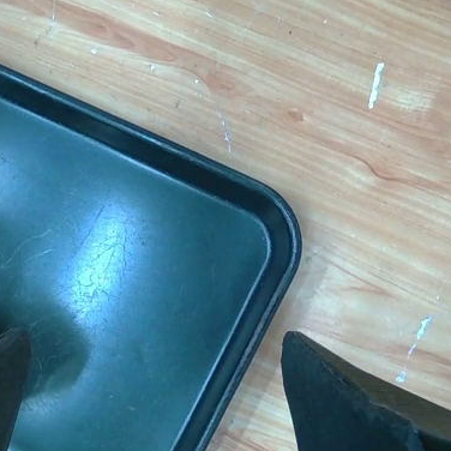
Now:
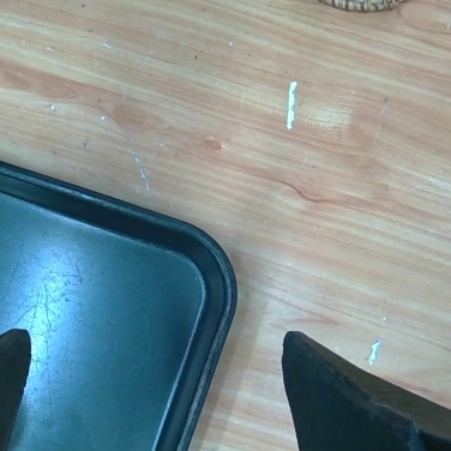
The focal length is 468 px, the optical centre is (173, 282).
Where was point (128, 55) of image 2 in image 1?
[227, 25]
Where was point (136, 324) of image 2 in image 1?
[202, 273]
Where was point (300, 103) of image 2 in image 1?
[384, 84]
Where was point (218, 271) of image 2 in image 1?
[286, 234]
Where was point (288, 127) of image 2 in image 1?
[369, 106]
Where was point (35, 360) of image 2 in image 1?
[108, 294]
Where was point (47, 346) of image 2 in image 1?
[120, 282]
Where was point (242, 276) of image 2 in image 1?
[307, 241]
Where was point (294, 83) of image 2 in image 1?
[381, 64]
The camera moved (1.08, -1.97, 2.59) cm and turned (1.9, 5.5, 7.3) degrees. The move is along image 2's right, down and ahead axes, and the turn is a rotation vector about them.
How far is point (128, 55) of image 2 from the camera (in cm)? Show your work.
In image 1: (227, 25)
Lens distortion: small
Without the rotation = (227, 25) rotated by (-1.9, -5.5, -7.3) degrees = (150, 44)
Shift in x = 150 - 128 = 22 px
Pixels from centre = 150 - 173 = -23 px
Depth = (focal length * move right - pixels from centre * move ahead) / shift = (468 * 1.08 - (-23) * 2.59) / 22 = (505.44 - (-59.57)) / 22 = 565.01 / 22 = 25.7 cm
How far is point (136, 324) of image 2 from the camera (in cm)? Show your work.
In image 1: (202, 273)
Lens distortion: small
Without the rotation = (202, 273) rotated by (-1.9, -5.5, -7.3) degrees = (157, 288)
Shift in y = 288 - 324 = -36 px
Pixels from centre = 288 - 282 = 6 px
Depth = (focal length * move down - pixels from centre * move ahead) / shift = (468 * (-1.97) - 6 * 2.59) / (-36) = (-921.96 - 15.54) / (-36) = -937.5 / (-36) = 26.0 cm
